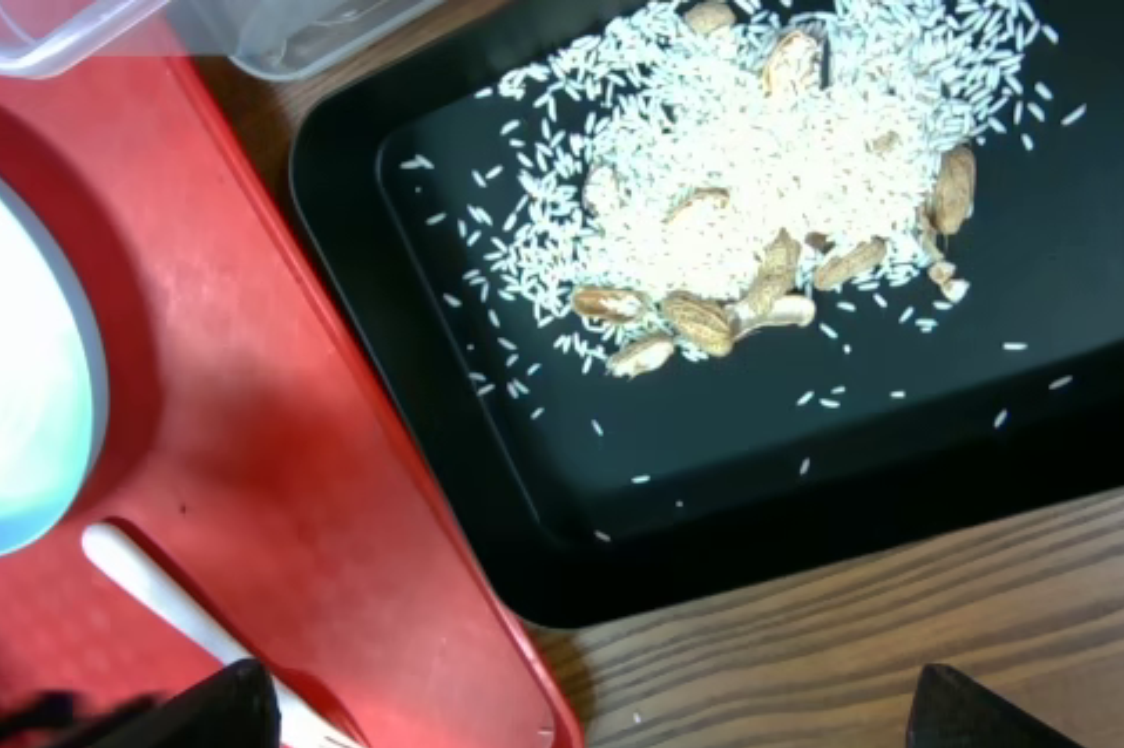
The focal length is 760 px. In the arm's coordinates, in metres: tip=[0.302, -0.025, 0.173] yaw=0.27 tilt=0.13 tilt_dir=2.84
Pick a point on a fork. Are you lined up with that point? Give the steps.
Fork: pixel (111, 549)
Where the gripper would land: (651, 340)
Gap right in the picture ≈ -0.224 m
Gap up in the picture ≈ -0.099 m
Picture right, in the arm's axes = (cos(yaw), sin(yaw)) = (cos(0.27), sin(0.27)) = (0.964, 0.267)
Picture up, in the arm's axes = (-sin(yaw), cos(yaw)) = (-0.267, 0.964)
Move = gap right · picture right + gap up · picture up = -0.224 · (0.964, 0.267) + (-0.099) · (-0.267, 0.964) = (-0.190, -0.155) m
New position = tip + move = (0.302, -0.025) + (-0.190, -0.155) = (0.112, -0.180) m
Distance to move = √((-0.190)² + (-0.155)²) = 0.245 m
Lined up (within 0.02 m)? 0.245 ≥ 0.02, so no
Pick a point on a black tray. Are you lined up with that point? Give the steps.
Black tray: pixel (1118, 254)
Where the gripper would land: (651, 340)
Gap right in the picture ≈ 0.143 m
Gap up in the picture ≈ 0.033 m
Picture right, in the arm's axes = (cos(yaw), sin(yaw)) = (cos(0.27), sin(0.27)) = (0.964, 0.267)
Picture up, in the arm's axes = (-sin(yaw), cos(yaw)) = (-0.267, 0.964)
Move = gap right · picture right + gap up · picture up = 0.143 · (0.964, 0.267) + 0.033 · (-0.267, 0.964) = (0.129, 0.070) m
New position = tip + move = (0.302, -0.025) + (0.129, 0.070) = (0.431, 0.045) m
Distance to move = √(0.129² + 0.070²) = 0.147 m
Lined up (within 0.02 m)? 0.147 ≥ 0.02, so no
